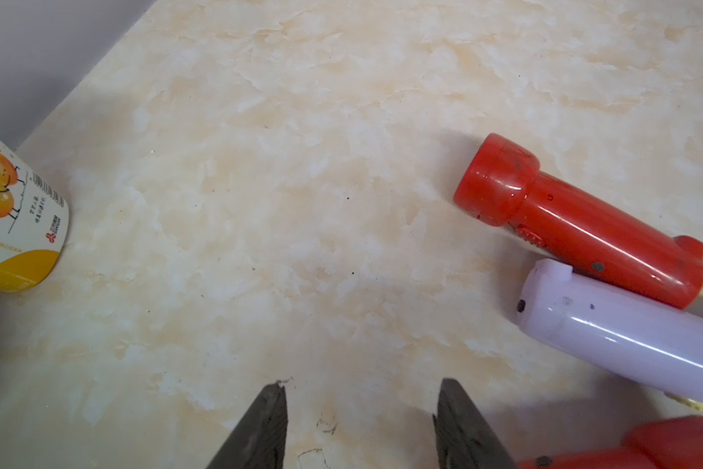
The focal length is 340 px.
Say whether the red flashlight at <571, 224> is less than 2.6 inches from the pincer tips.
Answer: no
